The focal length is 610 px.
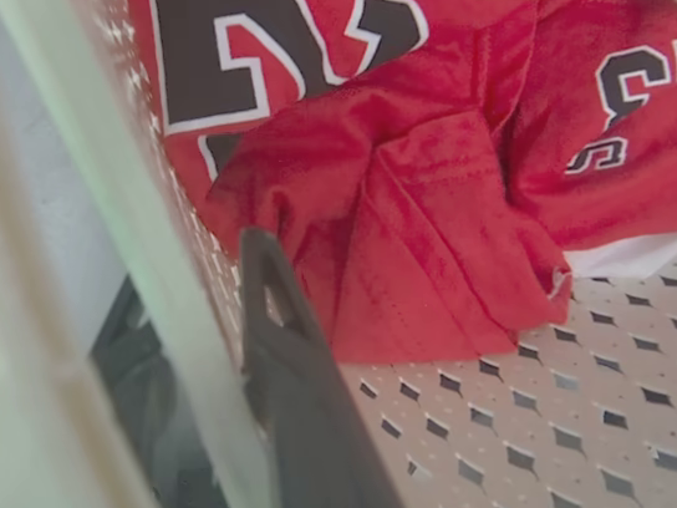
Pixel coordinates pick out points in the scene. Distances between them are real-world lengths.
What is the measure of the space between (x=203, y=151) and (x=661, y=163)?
0.496 ft

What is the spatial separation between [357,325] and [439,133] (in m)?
0.072

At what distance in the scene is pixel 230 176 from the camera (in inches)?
8.40

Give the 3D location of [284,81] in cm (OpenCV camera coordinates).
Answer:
(-1.7, -5.6, 19.5)

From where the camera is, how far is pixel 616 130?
0.218m

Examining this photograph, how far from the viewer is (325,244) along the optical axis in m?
0.231

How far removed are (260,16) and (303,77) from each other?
24 millimetres

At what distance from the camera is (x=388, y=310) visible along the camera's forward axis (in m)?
0.222

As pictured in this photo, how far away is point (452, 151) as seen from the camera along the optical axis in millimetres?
214

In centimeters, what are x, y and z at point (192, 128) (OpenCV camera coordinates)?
(-4.7, -4.1, 19.4)

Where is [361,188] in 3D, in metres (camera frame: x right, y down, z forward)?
(0.008, -0.023, 0.221)

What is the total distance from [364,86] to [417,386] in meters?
0.107

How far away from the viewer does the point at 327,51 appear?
0.202 m

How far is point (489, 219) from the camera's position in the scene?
0.710ft

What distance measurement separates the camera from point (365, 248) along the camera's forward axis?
221 mm

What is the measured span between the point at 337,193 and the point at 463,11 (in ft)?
0.241

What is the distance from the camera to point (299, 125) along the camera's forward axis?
0.216 meters
